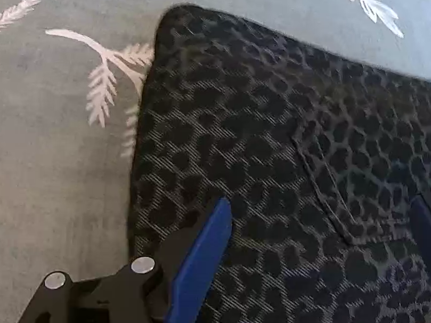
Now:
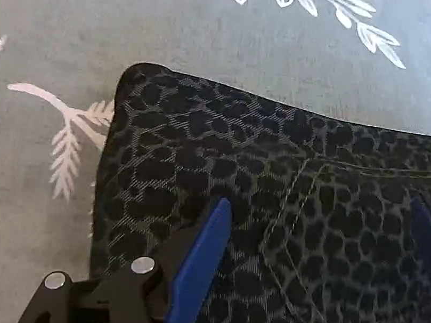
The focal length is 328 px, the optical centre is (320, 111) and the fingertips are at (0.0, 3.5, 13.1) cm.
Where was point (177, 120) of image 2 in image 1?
[220, 44]
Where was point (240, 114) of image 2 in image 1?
[270, 45]
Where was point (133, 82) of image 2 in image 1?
[177, 16]
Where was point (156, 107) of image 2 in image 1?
[200, 34]
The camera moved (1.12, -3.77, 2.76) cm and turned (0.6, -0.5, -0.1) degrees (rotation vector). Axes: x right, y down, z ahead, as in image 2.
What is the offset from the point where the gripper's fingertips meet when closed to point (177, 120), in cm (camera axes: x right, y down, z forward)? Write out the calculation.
In image 1: (220, 44)
Lens distortion: too large to triangulate
Depth ≈ 15.2 cm
Right of the camera ≈ -7.1 cm
Down from the camera ≈ 0.5 cm
Offset = (right, down, depth) - fingertips = (-7.1, 0.5, 15.2) - (0.0, 3.5, 13.1) = (-7.1, -3.0, 2.1) cm
Between the fingers? no
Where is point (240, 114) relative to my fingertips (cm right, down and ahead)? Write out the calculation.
In image 1: (270, 45)
Lens distortion: small
Corrected for the turn = (270, 45) rotated by (-0.6, 0.5, 0.1) degrees = (273, 49)
Disparity in y = 49 - 114 = -65 px
Pixels from centre = 49 - 111 = -62 px
Depth = (focal length · move down - pixels from centre · move ahead) / disparity = (328 · (-3.77) - (-62) · 2.76) / (-65) = (-1236.56 - (-171.12)) / (-65) = -1065.44 / (-65) = 16.4 cm
Right of the camera = (x - centre x) · depth / focal length = (240 - 320) · 16.4 / 328 = -4.0 cm
Down from the camera = (y - centre y) · depth / focal length = (114 - 111) · 16.4 / 328 = 0.1 cm
Offset = (right, down, depth) - fingertips = (-4.0, 0.1, 16.4) - (0.0, 3.5, 13.1) = (-4.0, -3.4, 3.3) cm
Between the fingers? no
